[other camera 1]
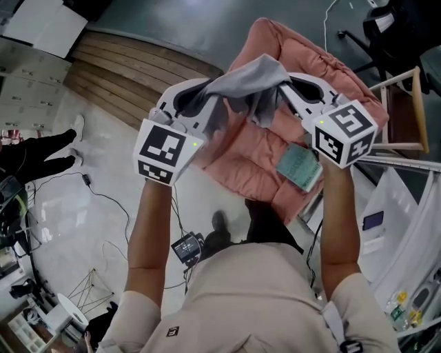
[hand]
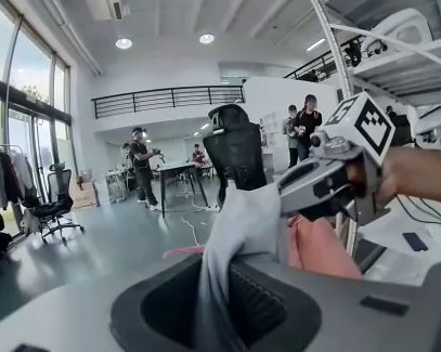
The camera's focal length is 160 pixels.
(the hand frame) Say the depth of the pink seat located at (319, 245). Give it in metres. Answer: 0.54 m from the camera.
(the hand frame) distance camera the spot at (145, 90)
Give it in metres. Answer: I'd say 4.82 m.
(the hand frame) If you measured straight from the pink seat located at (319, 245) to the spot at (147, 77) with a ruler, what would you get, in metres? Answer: Around 6.24 m.
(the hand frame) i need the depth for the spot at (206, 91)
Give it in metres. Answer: It's about 5.50 m away.
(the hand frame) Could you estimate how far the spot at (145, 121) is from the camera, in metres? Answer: It's 5.02 m away.
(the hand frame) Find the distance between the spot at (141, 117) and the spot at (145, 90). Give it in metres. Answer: Straight line: 0.96 m.
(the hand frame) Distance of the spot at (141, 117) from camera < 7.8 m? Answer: yes
